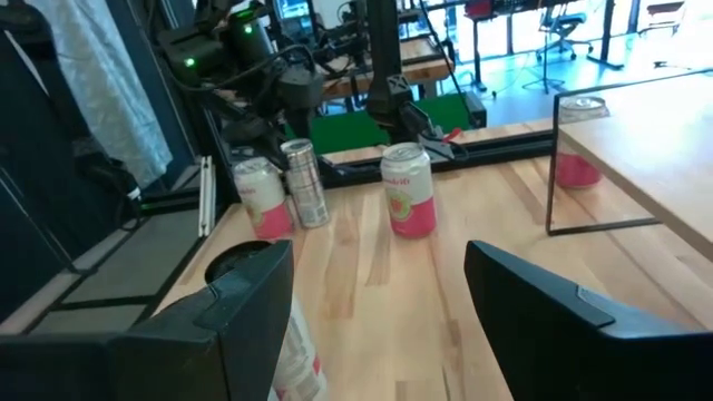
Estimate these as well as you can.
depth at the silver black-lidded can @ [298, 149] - 54.0 cm
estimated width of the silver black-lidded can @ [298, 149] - 4.6 cm
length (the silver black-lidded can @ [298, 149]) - 14.1 cm
